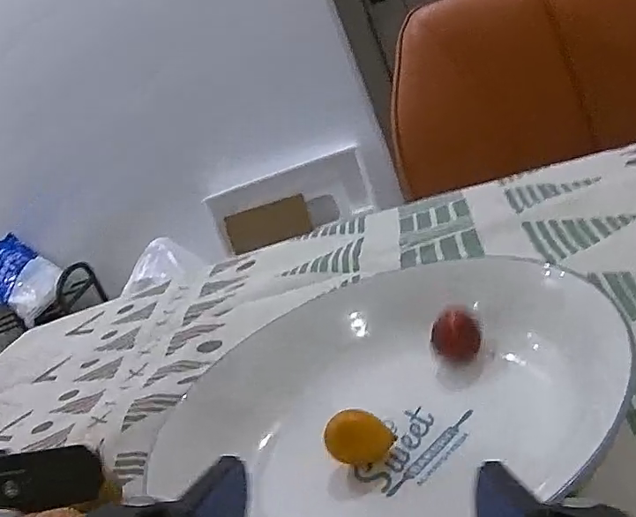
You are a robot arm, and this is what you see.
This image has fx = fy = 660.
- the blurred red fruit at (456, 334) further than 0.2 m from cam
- yes
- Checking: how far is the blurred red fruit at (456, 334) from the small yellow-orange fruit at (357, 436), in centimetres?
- 6.8 cm
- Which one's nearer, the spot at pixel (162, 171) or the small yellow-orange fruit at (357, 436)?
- the small yellow-orange fruit at (357, 436)
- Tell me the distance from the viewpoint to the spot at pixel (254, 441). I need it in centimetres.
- 30.2 cm
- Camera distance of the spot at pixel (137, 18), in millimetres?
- 1718 mm
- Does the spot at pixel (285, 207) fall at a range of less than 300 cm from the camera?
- yes
